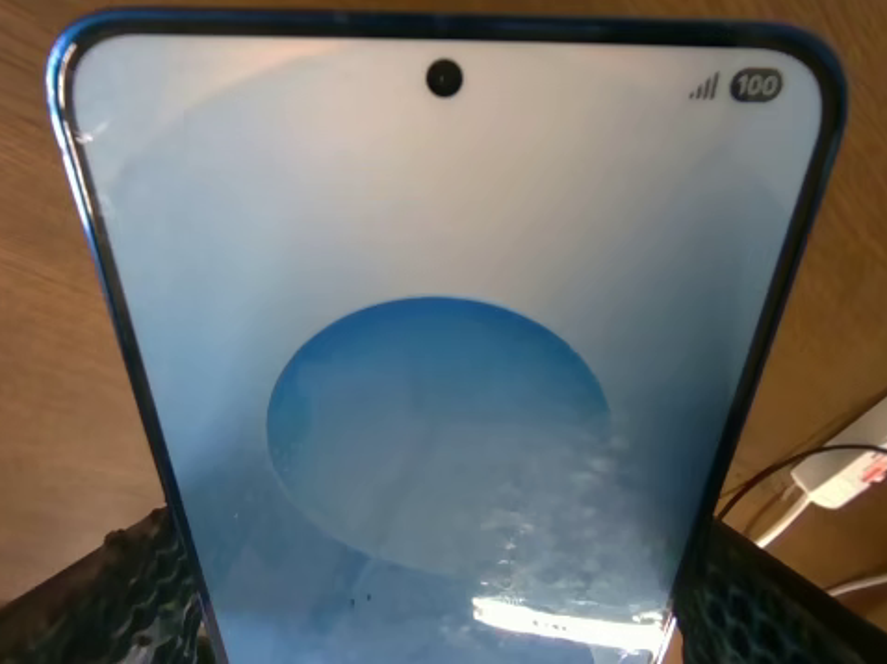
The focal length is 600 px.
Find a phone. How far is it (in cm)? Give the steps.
Pixel: (448, 219)
Edge pixels: (119, 334), (767, 347)
Size in the image = sqrt((767 - 119)**2 + (347 - 334)**2) = 648 px
Real size ~ 7.7 cm
Distance from the camera = focal length * real size / size in the image = 600 * 7.7 / 648 = 7.1 cm
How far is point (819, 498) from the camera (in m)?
0.493
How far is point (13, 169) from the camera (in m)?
0.227
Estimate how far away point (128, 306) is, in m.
0.068
